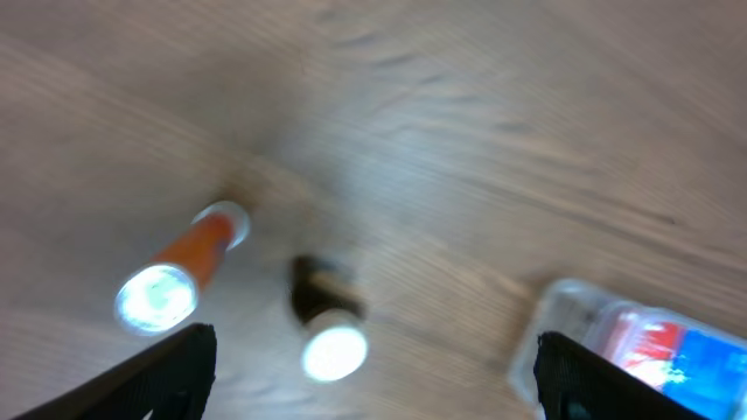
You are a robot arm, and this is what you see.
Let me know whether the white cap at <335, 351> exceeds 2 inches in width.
no
